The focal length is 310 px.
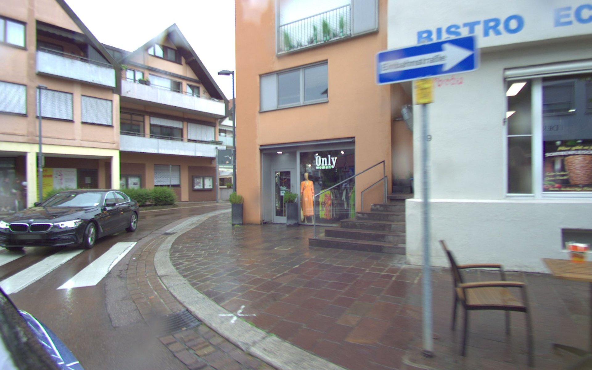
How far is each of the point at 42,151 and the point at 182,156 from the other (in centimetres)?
897

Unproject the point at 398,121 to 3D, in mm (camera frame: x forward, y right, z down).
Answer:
(9533, 3322, -1889)

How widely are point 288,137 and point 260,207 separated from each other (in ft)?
9.14

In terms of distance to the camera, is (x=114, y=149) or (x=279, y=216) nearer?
(x=279, y=216)

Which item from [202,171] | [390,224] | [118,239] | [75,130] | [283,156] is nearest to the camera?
[390,224]

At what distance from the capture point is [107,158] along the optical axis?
1904cm

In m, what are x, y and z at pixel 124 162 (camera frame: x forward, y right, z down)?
(21.81, -11.82, -1.48)

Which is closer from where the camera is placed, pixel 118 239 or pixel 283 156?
pixel 118 239

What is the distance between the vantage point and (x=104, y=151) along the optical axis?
18.4m

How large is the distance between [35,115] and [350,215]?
55.1ft

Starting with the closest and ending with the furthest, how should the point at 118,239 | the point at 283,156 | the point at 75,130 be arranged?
the point at 118,239, the point at 283,156, the point at 75,130

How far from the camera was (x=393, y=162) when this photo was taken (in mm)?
9315

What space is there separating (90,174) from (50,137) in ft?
16.4

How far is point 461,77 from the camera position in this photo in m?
2.46

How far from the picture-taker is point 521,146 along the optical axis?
4.90m

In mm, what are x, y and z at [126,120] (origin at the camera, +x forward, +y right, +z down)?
(24995, -13420, -5011)

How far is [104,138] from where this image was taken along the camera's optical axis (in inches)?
726

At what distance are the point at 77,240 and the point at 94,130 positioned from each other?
13.2 meters

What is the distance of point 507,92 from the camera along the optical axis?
2.29m

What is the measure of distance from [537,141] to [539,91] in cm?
75

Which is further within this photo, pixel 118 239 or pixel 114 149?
pixel 114 149

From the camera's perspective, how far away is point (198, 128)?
2633cm

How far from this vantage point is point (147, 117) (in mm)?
23042
